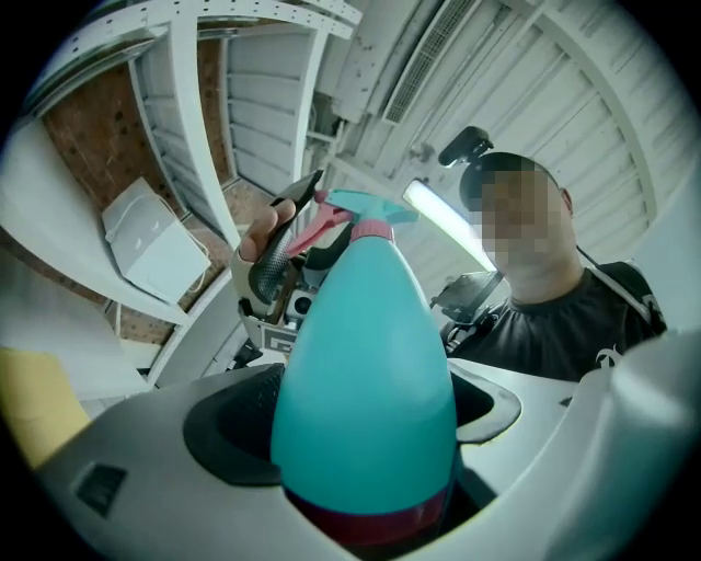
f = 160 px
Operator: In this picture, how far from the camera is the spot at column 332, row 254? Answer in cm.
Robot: 17.9 cm
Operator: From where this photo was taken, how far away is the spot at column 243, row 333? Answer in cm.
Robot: 155.5 cm
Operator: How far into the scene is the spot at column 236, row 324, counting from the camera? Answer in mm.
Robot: 1347 mm
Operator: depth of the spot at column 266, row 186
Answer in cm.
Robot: 93.2 cm
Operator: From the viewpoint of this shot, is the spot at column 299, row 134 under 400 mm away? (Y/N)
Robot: N
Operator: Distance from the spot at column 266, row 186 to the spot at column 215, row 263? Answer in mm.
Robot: 1022 mm
